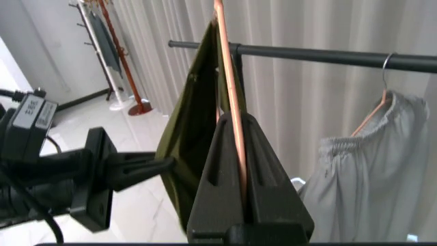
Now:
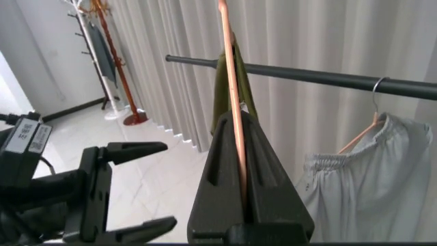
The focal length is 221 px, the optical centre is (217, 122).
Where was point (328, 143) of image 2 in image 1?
[334, 127]
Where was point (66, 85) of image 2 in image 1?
[70, 77]
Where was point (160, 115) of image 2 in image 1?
[165, 104]
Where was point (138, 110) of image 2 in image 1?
[142, 100]
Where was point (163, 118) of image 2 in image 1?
[167, 107]
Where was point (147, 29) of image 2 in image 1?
[149, 16]
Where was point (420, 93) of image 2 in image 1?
[431, 67]
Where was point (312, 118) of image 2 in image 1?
[318, 102]
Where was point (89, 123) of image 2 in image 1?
[95, 114]
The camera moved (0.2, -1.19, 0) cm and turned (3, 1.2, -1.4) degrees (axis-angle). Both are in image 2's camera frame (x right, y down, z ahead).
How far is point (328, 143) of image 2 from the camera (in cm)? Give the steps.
Same point in image 1: (334, 127)
Lens distortion: small
With the camera's turn undone = (334, 127) rotated by (-3, -1.2, 1.4) degrees = (328, 141)
Parallax in y = 141 - 143 = -2 px, too small to triangulate
Depth by eye ≈ 118.6 cm
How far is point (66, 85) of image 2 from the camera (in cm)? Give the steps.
Same point in image 1: (70, 77)
Lens distortion: small
With the camera's turn undone = (70, 77) rotated by (-3, -1.2, 1.4) degrees = (66, 85)
Parallax in x = 66 - 66 = 0 px, too small to triangulate
Depth by eye ≈ 379.3 cm
